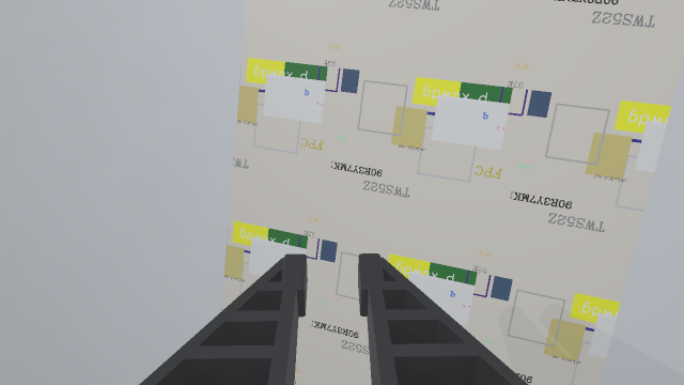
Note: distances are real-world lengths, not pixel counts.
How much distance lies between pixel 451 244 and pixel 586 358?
0.282 feet

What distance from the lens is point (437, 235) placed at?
0.250 metres

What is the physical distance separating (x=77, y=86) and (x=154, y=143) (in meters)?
0.064

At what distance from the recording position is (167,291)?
0.997 feet

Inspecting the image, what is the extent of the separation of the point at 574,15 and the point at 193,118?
0.669ft

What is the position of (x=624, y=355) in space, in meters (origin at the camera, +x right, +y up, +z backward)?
(0.137, -0.079, -0.234)

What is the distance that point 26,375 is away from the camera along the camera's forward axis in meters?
0.351

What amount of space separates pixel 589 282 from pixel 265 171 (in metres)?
0.176

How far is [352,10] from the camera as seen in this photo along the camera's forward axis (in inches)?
9.61

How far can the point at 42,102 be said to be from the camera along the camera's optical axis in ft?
1.010

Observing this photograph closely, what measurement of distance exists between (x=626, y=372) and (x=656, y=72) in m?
0.143

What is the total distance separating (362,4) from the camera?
242 mm

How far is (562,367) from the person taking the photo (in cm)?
24.3

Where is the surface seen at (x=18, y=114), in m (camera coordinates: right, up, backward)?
(-0.211, 0.051, -0.315)

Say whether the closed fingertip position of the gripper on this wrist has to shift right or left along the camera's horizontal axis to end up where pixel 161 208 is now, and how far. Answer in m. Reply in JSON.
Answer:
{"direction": "left", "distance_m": 0.108}

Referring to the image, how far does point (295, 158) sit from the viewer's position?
26.5 centimetres

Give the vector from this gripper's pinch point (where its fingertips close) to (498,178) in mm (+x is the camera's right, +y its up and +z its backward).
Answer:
(80, 29, -98)

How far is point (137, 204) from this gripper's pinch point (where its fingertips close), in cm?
20.4

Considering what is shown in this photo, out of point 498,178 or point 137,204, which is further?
point 137,204

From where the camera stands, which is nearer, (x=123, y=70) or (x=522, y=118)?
(x=522, y=118)

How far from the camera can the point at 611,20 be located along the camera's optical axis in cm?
21.3

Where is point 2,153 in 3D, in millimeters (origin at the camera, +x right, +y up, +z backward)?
(-228, 26, -324)

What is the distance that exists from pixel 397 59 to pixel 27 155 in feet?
0.825
